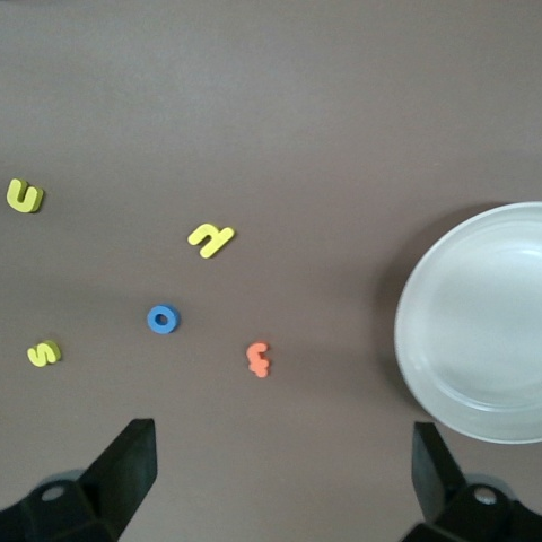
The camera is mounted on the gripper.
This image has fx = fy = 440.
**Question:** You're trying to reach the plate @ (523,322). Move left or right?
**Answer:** right

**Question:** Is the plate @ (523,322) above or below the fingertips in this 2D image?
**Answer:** above

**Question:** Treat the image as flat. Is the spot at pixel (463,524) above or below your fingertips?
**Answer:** below

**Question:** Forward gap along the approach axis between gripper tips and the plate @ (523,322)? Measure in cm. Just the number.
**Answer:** 19.3

